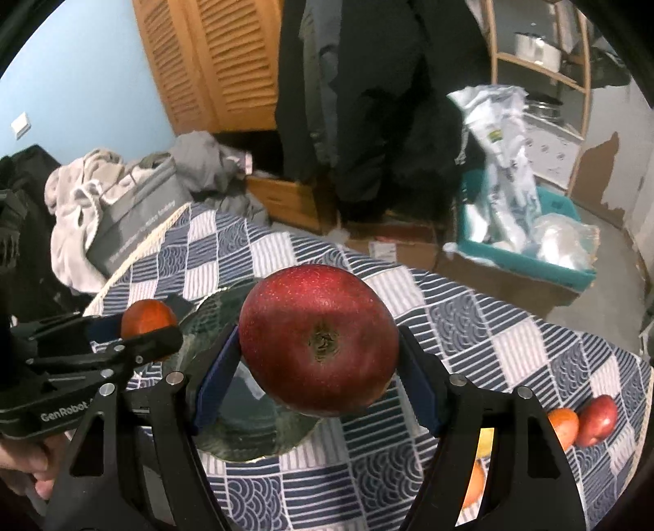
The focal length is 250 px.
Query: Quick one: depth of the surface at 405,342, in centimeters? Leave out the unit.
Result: 9
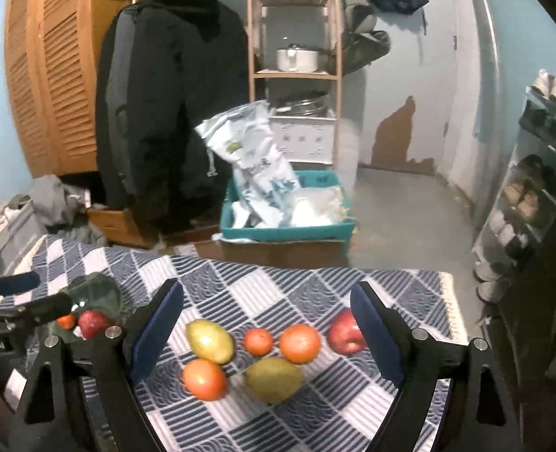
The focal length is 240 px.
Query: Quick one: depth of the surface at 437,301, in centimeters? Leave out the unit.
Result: 37
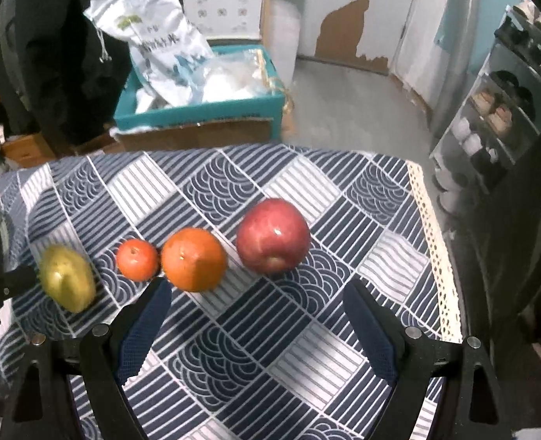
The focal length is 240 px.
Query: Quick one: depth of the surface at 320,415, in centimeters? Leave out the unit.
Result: 17
